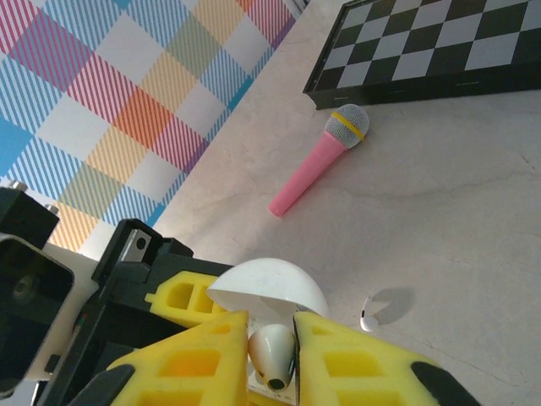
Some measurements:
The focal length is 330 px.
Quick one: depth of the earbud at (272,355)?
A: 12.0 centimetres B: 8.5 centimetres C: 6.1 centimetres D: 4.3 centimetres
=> B
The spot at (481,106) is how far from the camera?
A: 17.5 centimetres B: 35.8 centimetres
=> B
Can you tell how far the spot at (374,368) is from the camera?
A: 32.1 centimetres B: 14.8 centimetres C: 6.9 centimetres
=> C
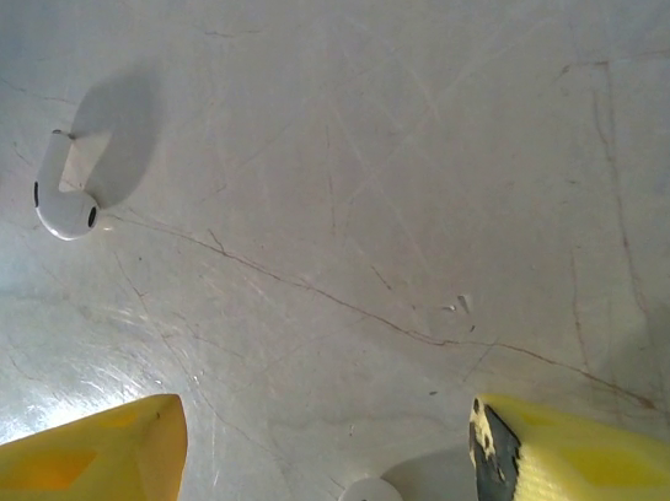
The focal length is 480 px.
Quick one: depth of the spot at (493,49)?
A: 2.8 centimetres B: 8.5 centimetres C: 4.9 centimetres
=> B
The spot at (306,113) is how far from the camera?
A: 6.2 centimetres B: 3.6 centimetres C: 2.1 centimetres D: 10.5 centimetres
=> D
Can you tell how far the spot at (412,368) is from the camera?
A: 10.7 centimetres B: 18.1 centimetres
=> A
